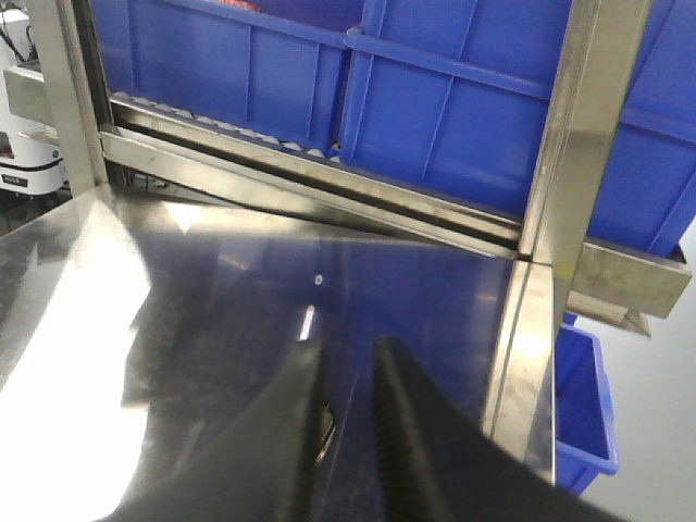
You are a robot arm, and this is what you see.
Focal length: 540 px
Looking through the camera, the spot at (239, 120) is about 0.813 m away.
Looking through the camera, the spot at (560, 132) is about 0.546 m away.
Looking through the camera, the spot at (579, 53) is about 0.507 m away.
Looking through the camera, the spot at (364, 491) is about 0.377 m away.
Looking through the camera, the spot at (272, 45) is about 0.729 m away.
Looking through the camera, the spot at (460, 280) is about 0.587 m away.
